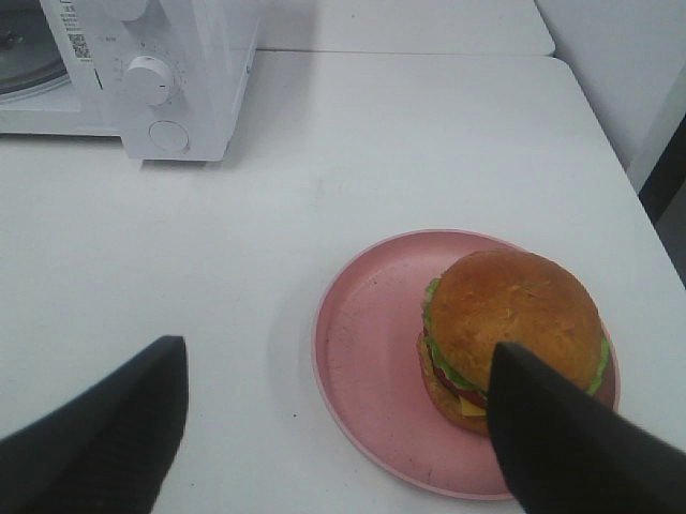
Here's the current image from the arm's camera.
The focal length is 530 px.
**Distance from the end of the fingers to the microwave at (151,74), please. [cm]**
roughly 38.7 cm

**teleop check: sideways distance from claw to the pink plate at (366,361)? [cm]**
Maybe 2.1 cm right.

**What offset, measured in the gripper's frame, separates the fingertips from the bun at (446,402)? [cm]**
6.8 cm right, 14.5 cm down and 17.7 cm forward in the hand's frame.

